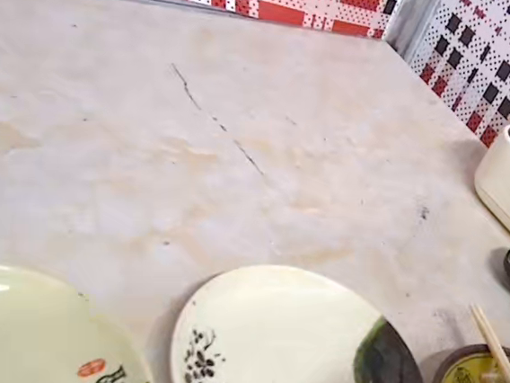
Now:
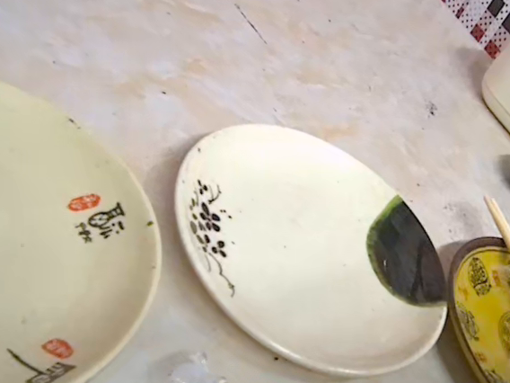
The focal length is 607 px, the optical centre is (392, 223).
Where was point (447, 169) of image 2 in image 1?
[437, 274]
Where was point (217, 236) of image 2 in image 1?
[211, 381]
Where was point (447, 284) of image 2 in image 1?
out of view
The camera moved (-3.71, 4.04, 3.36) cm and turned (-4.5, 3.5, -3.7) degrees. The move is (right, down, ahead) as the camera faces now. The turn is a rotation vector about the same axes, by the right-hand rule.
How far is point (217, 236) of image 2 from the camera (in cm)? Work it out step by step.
In image 1: (211, 381)
Lens distortion: small, but non-square pixels can throw off triangulation
Estimated depth ≈ 28.7 cm
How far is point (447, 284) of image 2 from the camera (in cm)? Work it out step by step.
In image 1: out of view, so can't triangulate
Estimated depth ≈ 34.9 cm
